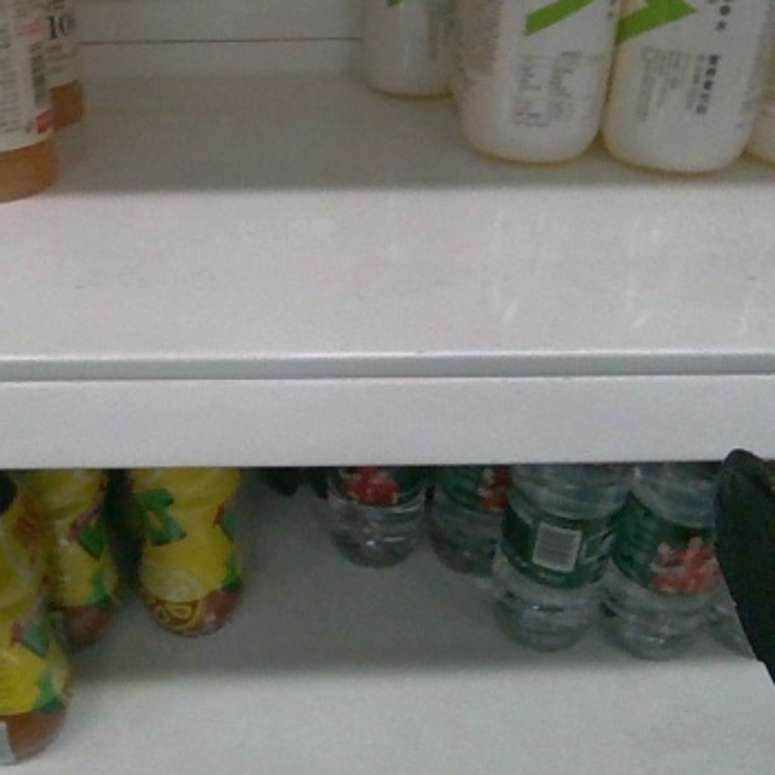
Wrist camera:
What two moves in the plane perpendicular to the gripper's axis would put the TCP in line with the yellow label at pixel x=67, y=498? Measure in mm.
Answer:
left: 110 millimeters; down: 264 millimeters
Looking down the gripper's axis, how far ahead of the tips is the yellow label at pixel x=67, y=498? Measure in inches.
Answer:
11.5 inches
